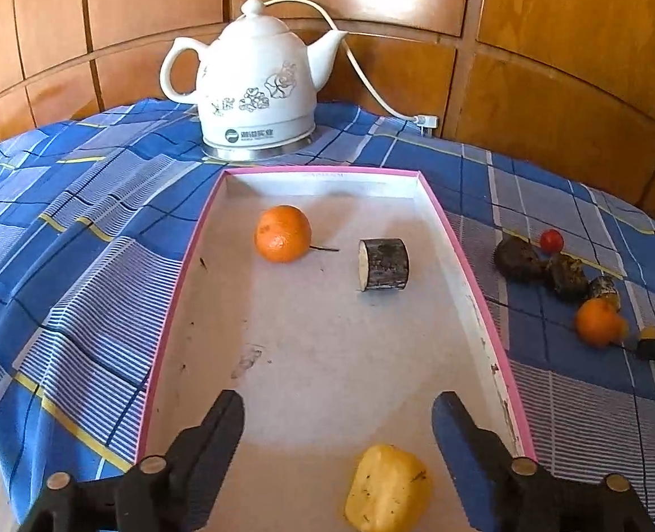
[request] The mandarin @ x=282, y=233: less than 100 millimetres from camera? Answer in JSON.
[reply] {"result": false}
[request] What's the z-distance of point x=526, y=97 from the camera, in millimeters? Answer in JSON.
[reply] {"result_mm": 417}
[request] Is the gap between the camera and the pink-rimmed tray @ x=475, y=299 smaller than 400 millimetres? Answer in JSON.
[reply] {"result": true}
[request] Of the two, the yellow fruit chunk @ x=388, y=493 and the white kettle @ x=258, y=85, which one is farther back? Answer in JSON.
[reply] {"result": "white kettle"}
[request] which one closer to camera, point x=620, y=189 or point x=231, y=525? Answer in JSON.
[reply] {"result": "point x=231, y=525"}
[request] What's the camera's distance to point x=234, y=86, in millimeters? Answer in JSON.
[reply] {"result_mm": 336}
